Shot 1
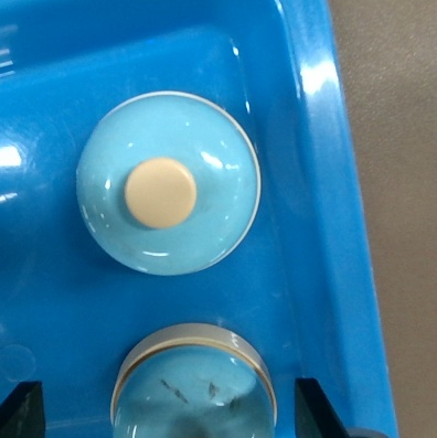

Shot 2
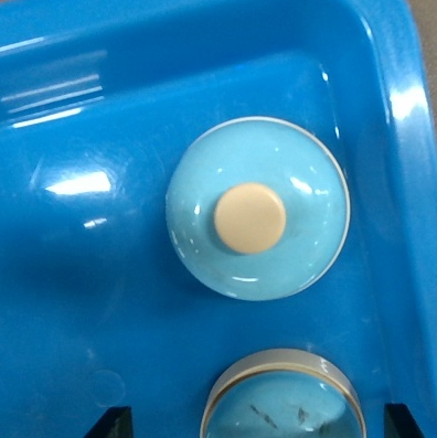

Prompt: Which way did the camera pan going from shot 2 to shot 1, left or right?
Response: Right.

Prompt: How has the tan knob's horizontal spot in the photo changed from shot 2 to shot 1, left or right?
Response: Left.

